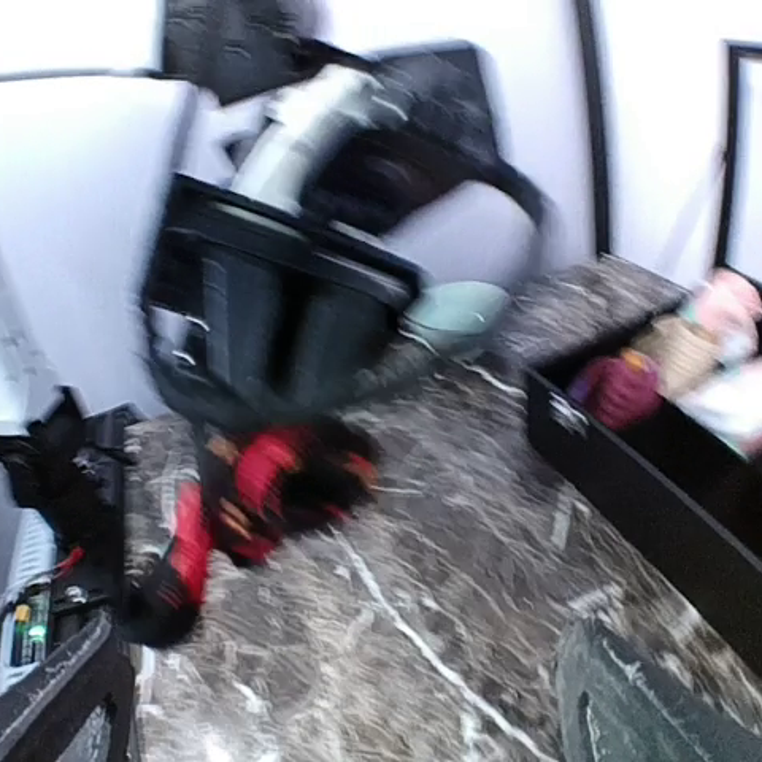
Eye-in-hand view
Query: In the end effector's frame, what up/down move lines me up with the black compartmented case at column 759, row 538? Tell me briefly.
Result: The gripper should go 0.131m down.
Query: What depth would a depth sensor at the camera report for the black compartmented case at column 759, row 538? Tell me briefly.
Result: Approximately 0.283m.
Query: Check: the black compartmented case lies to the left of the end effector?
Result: nope
